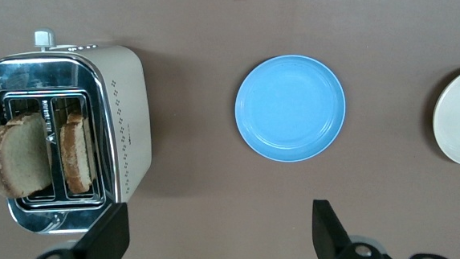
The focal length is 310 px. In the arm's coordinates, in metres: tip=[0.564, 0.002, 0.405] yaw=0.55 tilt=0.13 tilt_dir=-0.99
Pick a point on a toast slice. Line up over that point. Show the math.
Toast slice: pixel (75, 134)
Where the gripper would land: (236, 75)
Offset right in the image ~ -0.189 m
Offset up in the image ~ -0.031 m
Image right, in the arm's axes = (cos(yaw), sin(yaw)) = (cos(0.55), sin(0.55)) = (0.853, 0.523)
Image up, in the arm's axes = (-sin(yaw), cos(yaw)) = (-0.523, 0.853)
Move = offset right * image right + offset up * image up = -0.189 * (0.853, 0.523) + (-0.031) * (-0.523, 0.853) = (-0.145, -0.125) m
Goal = tip + move = (0.564, 0.002) + (-0.145, -0.125) = (0.419, -0.123) m
Distance to move = sqrt((-0.145)**2 + (-0.125)**2) = 0.191 m
Lined up before the move (within 0.02 m)? 0.191 >= 0.02, so no
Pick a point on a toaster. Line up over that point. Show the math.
Toaster: pixel (94, 80)
Where the gripper would land: (236, 75)
Offset right in the image ~ -0.171 m
Offset up in the image ~ 0.029 m
Image right, in the arm's axes = (cos(yaw), sin(yaw)) = (cos(0.55), sin(0.55)) = (0.853, 0.523)
Image up, in the arm's axes = (-sin(yaw), cos(yaw)) = (-0.523, 0.853)
Move = offset right * image right + offset up * image up = -0.171 * (0.853, 0.523) + 0.029 * (-0.523, 0.853) = (-0.161, -0.065) m
Goal = tip + move = (0.564, 0.002) + (-0.161, -0.065) = (0.403, -0.063) m
Distance to move = sqrt((-0.161)**2 + (-0.065)**2) = 0.174 m
Lined up before the move (within 0.02 m)? 0.174 >= 0.02, so no
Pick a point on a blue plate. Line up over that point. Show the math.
Blue plate: pixel (291, 99)
Where the gripper would land: (236, 75)
Offset right in the image ~ 0.099 m
Offset up in the image ~ -0.044 m
Image right, in the arm's axes = (cos(yaw), sin(yaw)) = (cos(0.55), sin(0.55)) = (0.853, 0.523)
Image up, in the arm's axes = (-sin(yaw), cos(yaw)) = (-0.523, 0.853)
Move = offset right * image right + offset up * image up = 0.099 * (0.853, 0.523) + (-0.044) * (-0.523, 0.853) = (0.107, 0.014) m
Goal = tip + move = (0.564, 0.002) + (0.107, 0.014) = (0.671, 0.016) m
Distance to move = sqrt(0.107**2 + 0.014**2) = 0.108 m
Lined up before the move (within 0.02 m)? 0.108 >= 0.02, so no
